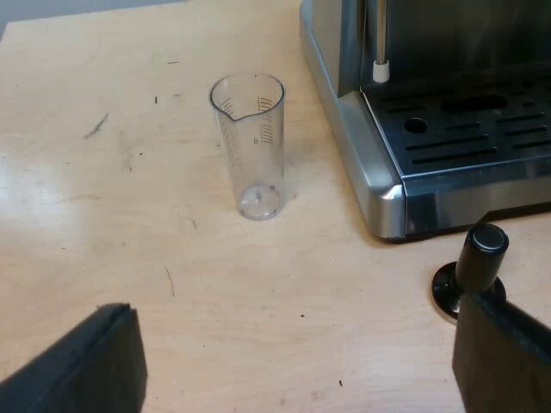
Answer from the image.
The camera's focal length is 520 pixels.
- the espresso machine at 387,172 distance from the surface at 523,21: 0.182 m
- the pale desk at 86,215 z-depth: 0.444 m
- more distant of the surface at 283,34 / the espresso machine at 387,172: the surface at 283,34
